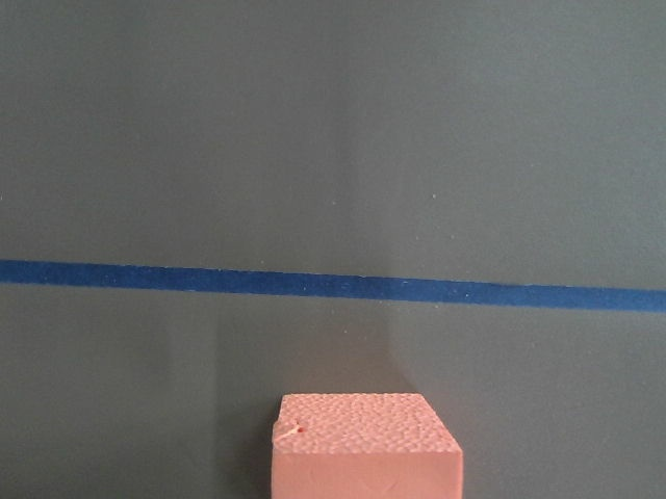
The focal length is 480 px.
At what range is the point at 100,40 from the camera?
20.0 cm

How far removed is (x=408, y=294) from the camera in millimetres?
205

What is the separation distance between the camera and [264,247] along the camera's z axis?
0.665 feet

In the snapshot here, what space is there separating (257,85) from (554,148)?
12.9 cm

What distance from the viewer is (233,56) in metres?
0.202

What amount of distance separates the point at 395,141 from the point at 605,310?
11.6 centimetres

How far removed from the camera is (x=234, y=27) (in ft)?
0.663

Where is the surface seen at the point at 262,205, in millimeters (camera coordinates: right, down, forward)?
(-29, -19, 203)

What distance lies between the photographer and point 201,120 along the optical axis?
202 millimetres

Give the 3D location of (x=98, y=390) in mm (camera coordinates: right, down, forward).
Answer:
(-98, 58, 201)

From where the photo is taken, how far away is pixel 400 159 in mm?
205

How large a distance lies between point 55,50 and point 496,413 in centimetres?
24.0

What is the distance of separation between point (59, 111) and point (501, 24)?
18.9 centimetres

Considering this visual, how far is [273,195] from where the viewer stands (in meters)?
0.203

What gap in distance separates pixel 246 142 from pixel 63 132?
0.075 metres

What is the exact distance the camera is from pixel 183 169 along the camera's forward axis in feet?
0.661

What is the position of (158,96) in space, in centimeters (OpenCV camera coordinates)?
(-7.3, -6.5, 20.1)

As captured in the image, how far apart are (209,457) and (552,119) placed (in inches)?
8.05
